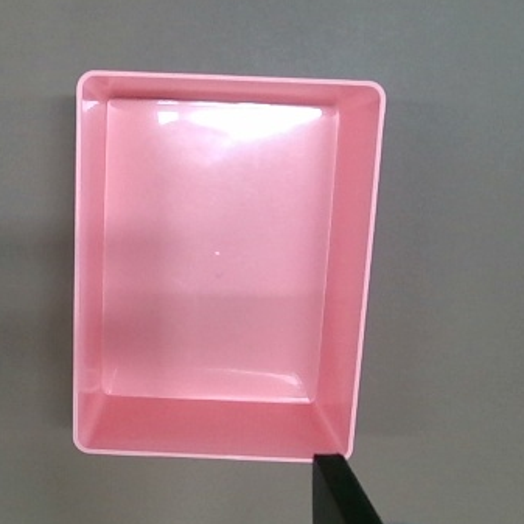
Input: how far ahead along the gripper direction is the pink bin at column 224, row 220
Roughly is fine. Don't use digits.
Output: Forty-three centimetres.
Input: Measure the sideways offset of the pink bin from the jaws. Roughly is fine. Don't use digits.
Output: Six centimetres to the right.
